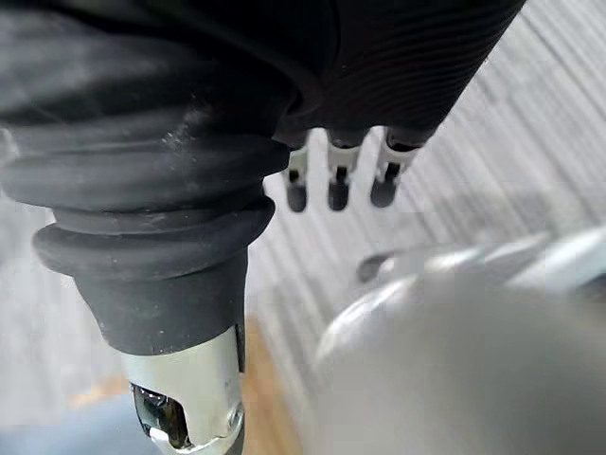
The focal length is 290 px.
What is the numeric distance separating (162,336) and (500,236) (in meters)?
0.60

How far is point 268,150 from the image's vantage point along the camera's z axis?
66 millimetres

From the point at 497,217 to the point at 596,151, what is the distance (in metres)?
0.19

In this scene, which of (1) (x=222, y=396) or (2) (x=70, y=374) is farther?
(2) (x=70, y=374)

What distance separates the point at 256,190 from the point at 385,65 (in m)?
0.05

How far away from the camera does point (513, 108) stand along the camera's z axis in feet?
1.70

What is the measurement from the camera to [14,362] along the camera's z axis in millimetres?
814

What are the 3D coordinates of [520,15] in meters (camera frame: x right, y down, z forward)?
(0.417, -0.414, 0.519)

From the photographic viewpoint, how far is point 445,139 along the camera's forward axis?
0.55 metres

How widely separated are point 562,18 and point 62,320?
50.74 inches

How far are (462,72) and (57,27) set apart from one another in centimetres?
9.6

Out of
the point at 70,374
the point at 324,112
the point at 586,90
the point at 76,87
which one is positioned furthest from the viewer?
the point at 70,374

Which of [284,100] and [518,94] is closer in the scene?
[284,100]

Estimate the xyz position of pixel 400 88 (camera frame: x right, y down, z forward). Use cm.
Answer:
(3.3, -4.7, 9.0)

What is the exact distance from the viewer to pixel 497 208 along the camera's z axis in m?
0.52

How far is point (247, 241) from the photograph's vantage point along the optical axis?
68mm

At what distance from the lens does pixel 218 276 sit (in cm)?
6.7

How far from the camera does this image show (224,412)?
0.272ft

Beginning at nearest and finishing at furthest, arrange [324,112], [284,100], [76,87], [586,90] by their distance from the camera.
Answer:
1. [76,87]
2. [284,100]
3. [324,112]
4. [586,90]

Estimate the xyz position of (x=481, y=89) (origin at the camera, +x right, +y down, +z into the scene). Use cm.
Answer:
(34.8, -27.9, 53.4)

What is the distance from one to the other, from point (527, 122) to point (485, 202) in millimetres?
157

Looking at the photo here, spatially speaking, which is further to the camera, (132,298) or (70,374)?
(70,374)

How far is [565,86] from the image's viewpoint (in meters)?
0.49
